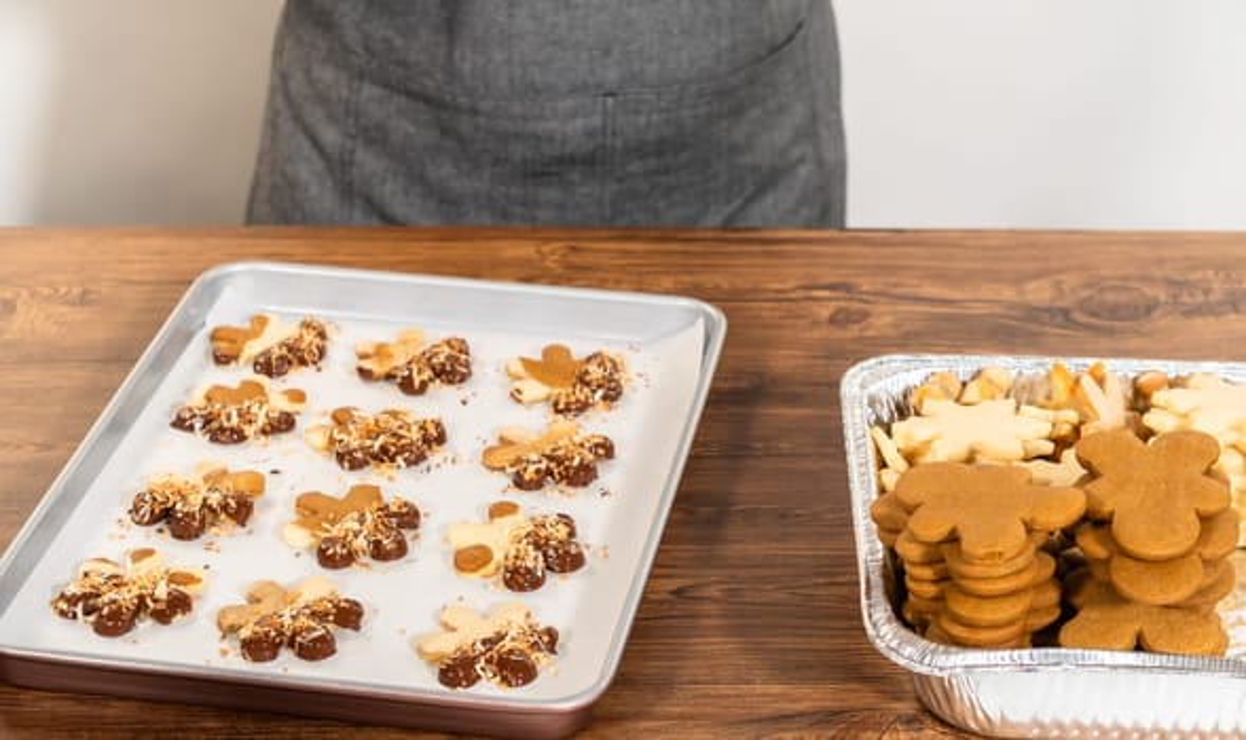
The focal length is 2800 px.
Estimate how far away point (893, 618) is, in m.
1.391
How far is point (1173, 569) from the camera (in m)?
1.351
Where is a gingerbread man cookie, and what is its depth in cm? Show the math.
Position in the image: (984, 508)
Edges: (900, 500), (1079, 516)
Apparent size = √((1079 - 900)² + (516 - 500)²) = 180 px
Actual size ≈ 8.8 cm
Depth = focal length · actual size / apparent size = 2800 · 8.8 / 180 = 136.9 cm
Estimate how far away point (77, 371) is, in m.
1.736
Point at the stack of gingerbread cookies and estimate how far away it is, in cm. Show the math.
Position in the image: (1151, 546)
Edges: (1147, 650), (1158, 436)
Apparent size = √((1158 - 1147)² + (650 - 436)²) = 214 px
Actual size ≈ 10.4 cm
Depth = focal length · actual size / apparent size = 2800 · 10.4 / 214 = 136.1 cm
